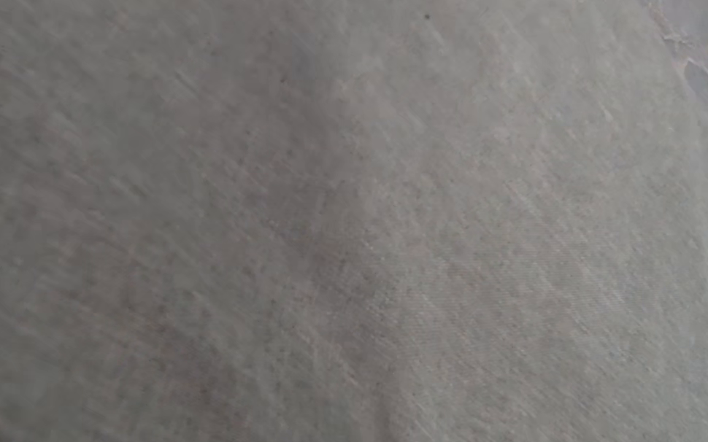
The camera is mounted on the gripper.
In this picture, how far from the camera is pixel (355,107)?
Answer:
13.8 centimeters
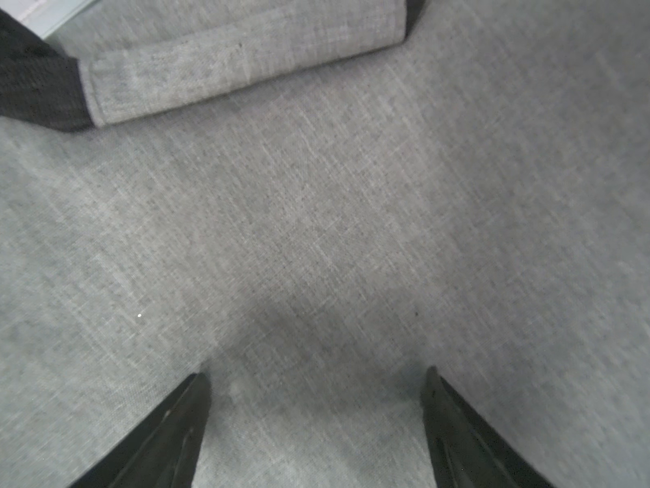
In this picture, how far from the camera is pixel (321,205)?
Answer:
9.6 centimeters
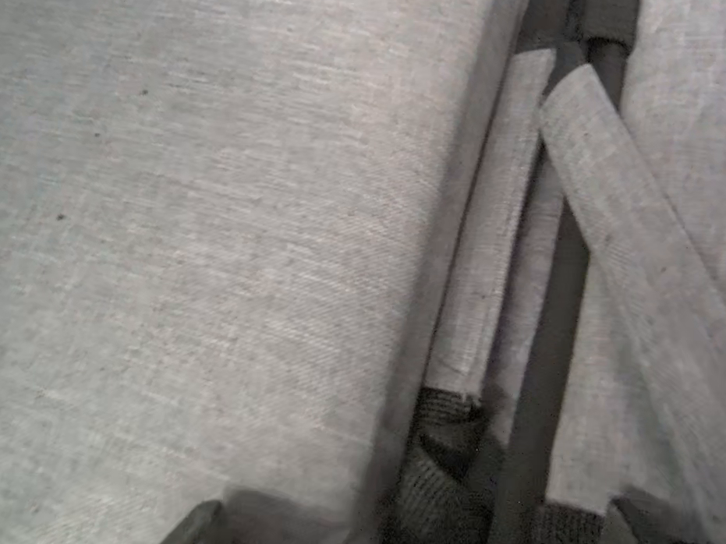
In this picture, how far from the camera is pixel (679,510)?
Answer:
9.0 centimeters
